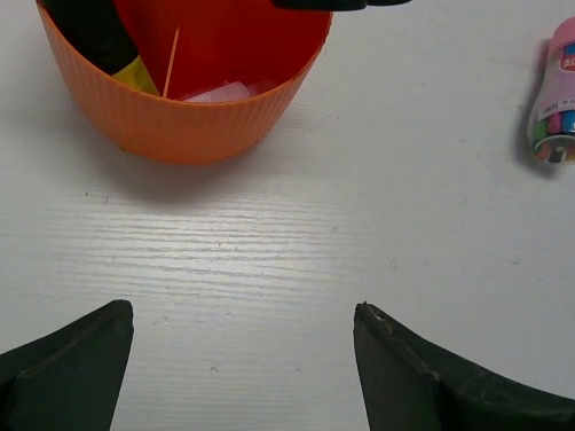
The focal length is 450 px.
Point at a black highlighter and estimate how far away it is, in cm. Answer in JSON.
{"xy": [94, 28], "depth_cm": 20.6}
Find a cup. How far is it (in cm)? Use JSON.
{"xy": [186, 108], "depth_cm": 20.8}
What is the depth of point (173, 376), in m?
0.27
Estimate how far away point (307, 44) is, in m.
0.24
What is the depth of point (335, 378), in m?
0.29
